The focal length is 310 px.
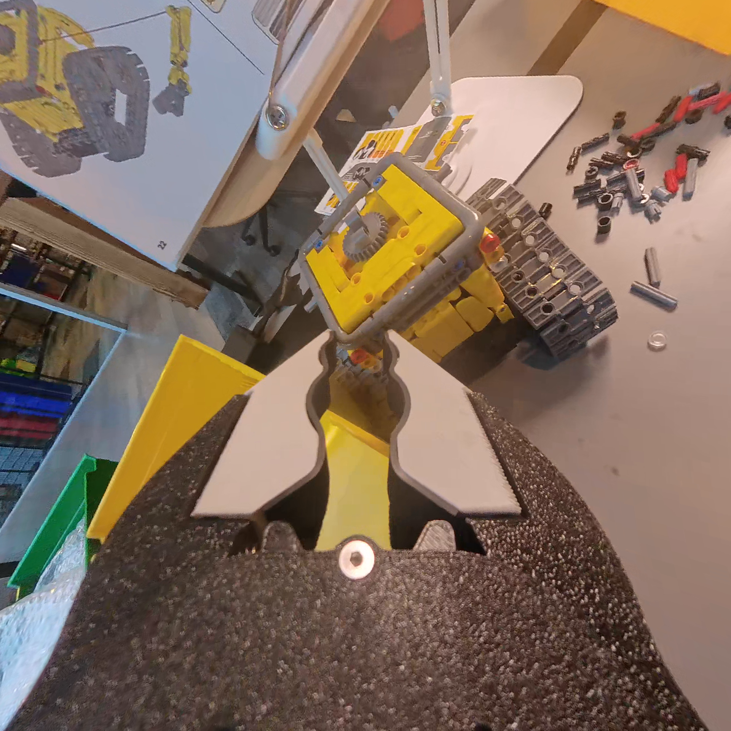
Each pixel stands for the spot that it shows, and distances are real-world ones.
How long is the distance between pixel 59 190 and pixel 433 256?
181 millimetres

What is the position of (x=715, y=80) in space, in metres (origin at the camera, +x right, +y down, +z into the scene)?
(0.220, -0.178, 0.192)

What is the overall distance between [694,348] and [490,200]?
13.3 centimetres

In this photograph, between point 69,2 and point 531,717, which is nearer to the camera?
point 531,717

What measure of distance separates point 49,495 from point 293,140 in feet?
14.548

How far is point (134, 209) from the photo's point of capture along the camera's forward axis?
0.160m

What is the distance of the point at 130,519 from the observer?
6.2cm

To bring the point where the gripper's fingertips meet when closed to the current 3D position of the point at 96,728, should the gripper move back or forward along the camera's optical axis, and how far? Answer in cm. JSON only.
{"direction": "back", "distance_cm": 11.6}

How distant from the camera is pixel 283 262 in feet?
5.966

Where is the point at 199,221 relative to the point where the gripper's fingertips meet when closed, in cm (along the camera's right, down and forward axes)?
(-9.3, -6.7, 1.9)

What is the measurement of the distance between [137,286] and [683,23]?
4.469 metres

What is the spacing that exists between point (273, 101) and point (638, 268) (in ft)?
0.745

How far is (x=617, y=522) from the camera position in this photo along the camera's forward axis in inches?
6.24

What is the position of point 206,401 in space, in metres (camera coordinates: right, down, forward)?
(-0.173, 0.039, 0.333)

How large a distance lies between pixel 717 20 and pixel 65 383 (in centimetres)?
527.6

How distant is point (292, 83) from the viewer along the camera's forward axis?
153 mm

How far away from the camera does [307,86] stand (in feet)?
0.510

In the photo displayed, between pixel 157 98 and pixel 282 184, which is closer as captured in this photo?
pixel 157 98

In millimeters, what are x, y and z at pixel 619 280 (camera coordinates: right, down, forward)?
(158, -53, 191)

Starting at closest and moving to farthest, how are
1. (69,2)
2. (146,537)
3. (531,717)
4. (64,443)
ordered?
1. (531,717)
2. (146,537)
3. (69,2)
4. (64,443)

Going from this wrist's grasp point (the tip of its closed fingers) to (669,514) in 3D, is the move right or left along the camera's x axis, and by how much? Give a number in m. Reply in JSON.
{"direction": "right", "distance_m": 0.147}

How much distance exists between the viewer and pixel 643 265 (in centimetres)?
18.6

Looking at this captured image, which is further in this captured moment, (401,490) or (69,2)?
(69,2)

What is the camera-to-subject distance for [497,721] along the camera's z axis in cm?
3.7

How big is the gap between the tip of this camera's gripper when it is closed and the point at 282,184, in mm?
2178

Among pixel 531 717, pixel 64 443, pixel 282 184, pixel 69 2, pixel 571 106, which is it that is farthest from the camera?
pixel 64 443

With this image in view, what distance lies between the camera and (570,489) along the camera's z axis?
0.068m
